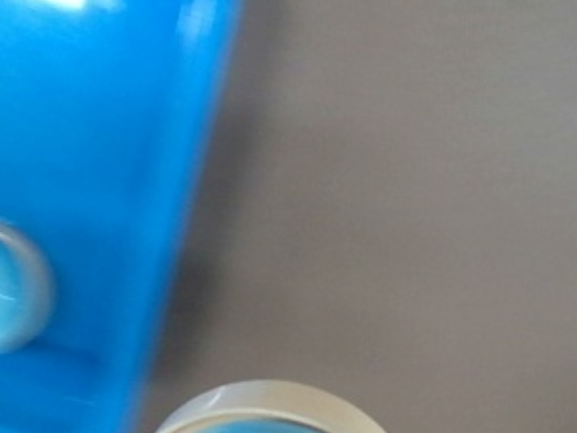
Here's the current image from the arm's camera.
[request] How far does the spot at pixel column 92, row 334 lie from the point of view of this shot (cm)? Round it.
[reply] ~38 cm
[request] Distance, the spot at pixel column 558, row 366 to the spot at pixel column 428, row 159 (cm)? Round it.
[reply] ~12 cm
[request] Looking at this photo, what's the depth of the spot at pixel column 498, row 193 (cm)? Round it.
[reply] ~35 cm
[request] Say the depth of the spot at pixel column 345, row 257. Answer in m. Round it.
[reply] ~0.36 m
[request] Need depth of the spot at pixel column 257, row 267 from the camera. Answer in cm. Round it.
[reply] ~37 cm
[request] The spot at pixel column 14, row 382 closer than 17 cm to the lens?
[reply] no
